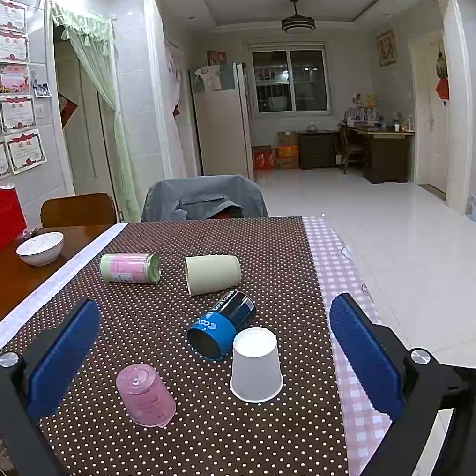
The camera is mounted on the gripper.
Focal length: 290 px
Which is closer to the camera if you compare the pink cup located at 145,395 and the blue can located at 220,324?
the pink cup
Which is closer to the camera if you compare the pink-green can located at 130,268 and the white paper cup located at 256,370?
the white paper cup
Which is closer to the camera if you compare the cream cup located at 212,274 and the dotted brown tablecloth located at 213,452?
the dotted brown tablecloth
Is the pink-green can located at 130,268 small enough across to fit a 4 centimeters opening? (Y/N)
N
